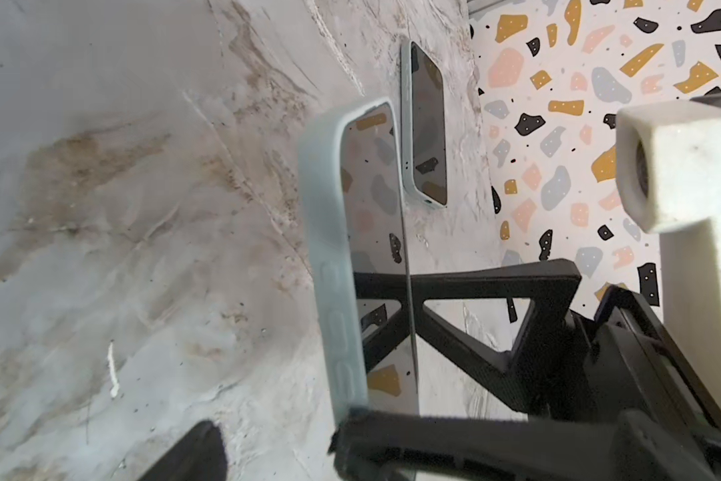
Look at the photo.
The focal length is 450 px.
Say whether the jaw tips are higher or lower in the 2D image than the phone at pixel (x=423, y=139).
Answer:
In the 2D image, the jaw tips appear lower than the phone at pixel (x=423, y=139).
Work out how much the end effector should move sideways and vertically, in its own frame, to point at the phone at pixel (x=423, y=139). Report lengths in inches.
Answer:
The gripper should go 0.4 in right and 2.5 in down.
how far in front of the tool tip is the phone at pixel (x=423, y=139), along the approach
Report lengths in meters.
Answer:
Estimated 0.339 m.
